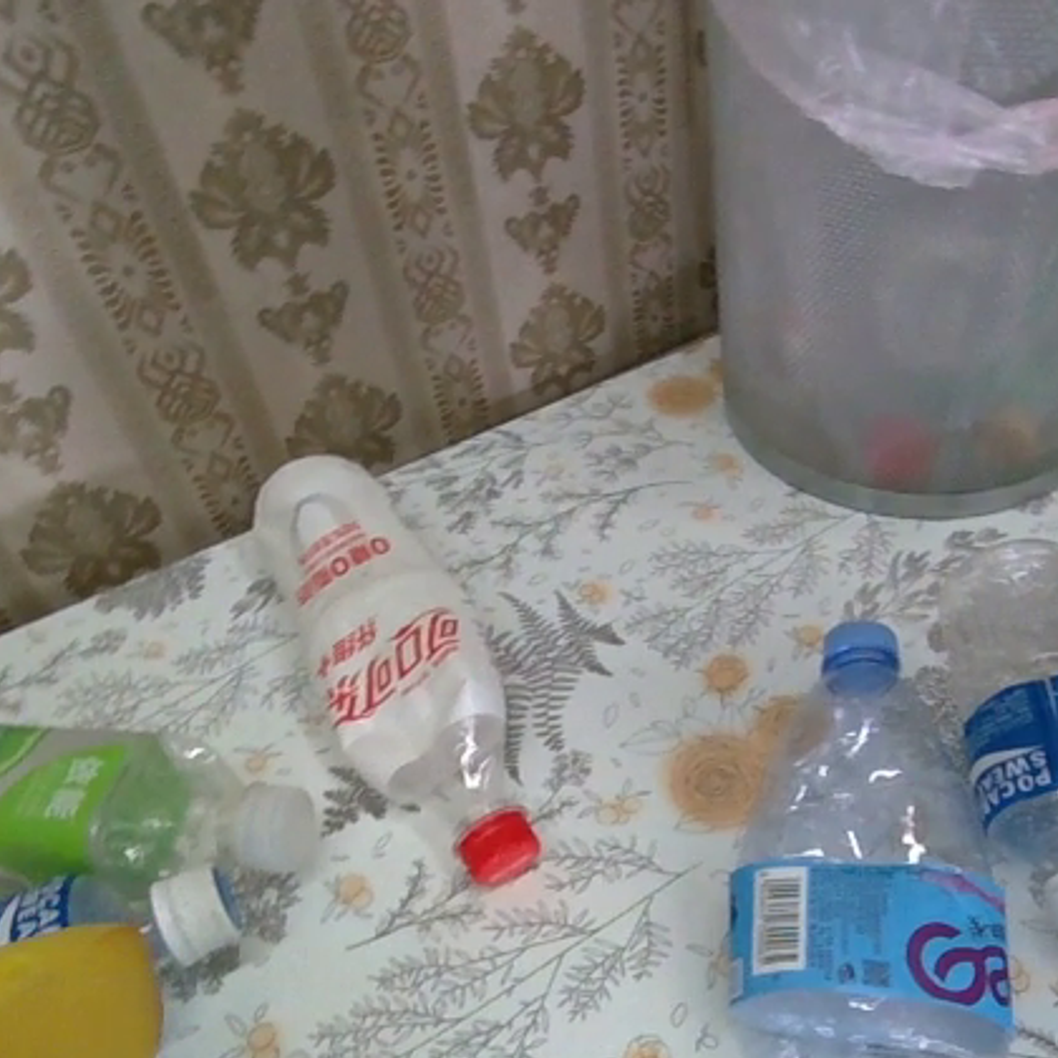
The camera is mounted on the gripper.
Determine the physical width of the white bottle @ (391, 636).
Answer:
71 millimetres
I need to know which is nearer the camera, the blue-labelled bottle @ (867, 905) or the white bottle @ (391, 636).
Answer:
the blue-labelled bottle
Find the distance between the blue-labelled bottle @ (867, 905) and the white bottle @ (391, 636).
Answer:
217 millimetres
